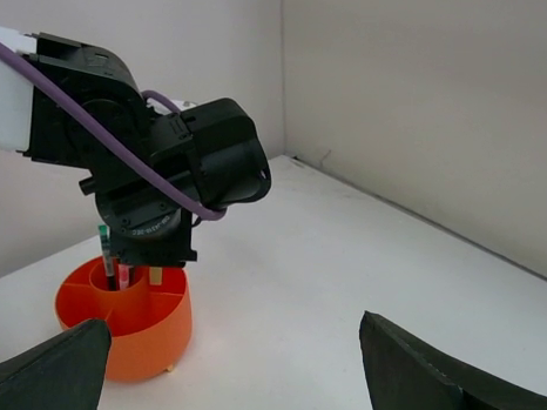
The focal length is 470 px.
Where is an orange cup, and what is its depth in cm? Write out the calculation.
Location: (147, 316)
Edge pixels: (57, 312), (191, 330)
Size in pixels = sqrt((191 - 57)^2 + (330 - 312)^2) = 135 px
Actual size: about 14.8 cm
Distance = focal length * actual size / size in pixels = 470 * 14.8 / 135 = 51.5 cm
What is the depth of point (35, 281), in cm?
68.0
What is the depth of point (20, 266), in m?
0.74
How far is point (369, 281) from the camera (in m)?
0.66
